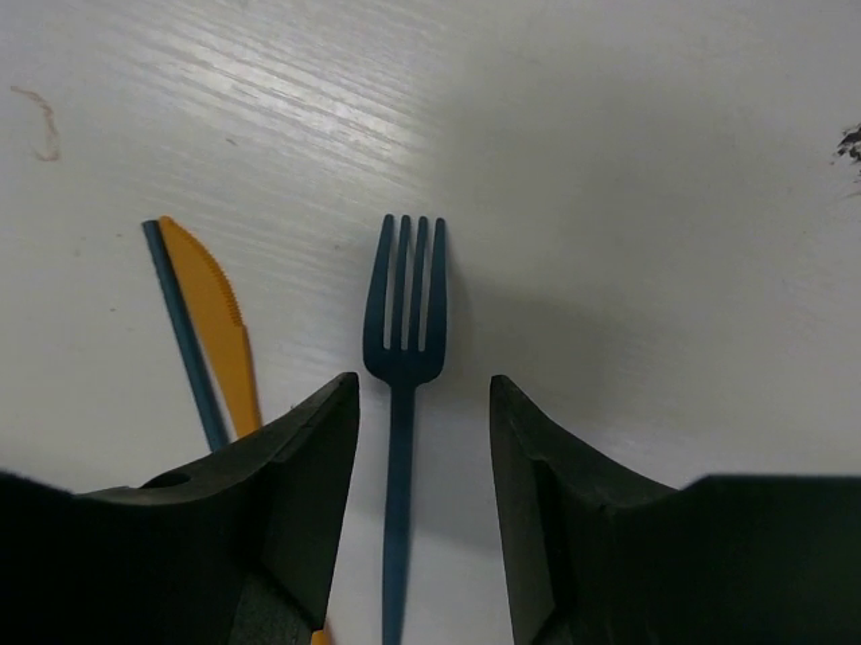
Q: If the photo were rotated 90 degrees counterclockwise, would the orange knife located at column 215, row 323 appear above or below the blue fork located at column 404, row 367?
A: Below
Q: Which side border of the image, right or left, has more space between it and the thin blue stick located at column 182, row 336?
A: Right
Q: On which side of the thin blue stick located at column 182, row 336, right or left as the camera sees it, should a brace go so it doesn't tip when the gripper pushes it sideways?
A: Left
Q: Is the statement 'the orange knife located at column 215, row 323 is to the right of the gripper, as the camera sees it' false or true?
A: False
